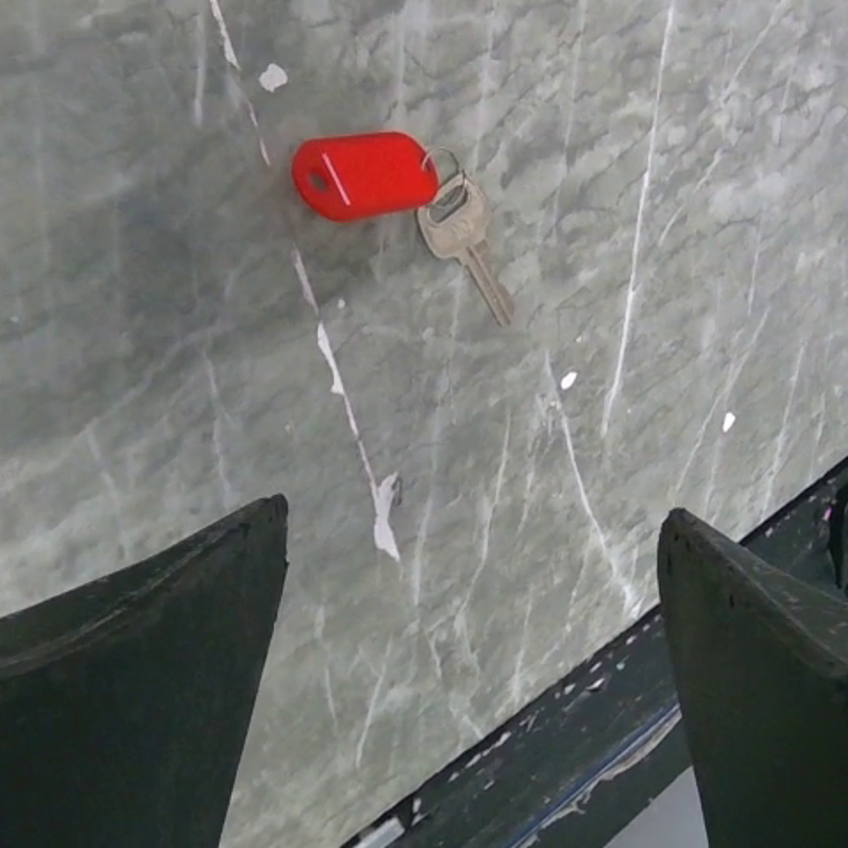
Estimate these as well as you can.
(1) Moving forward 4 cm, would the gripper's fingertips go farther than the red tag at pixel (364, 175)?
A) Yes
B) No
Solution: B
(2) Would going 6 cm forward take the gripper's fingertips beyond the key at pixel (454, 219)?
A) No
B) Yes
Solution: A
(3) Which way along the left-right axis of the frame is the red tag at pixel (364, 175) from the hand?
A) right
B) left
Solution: B
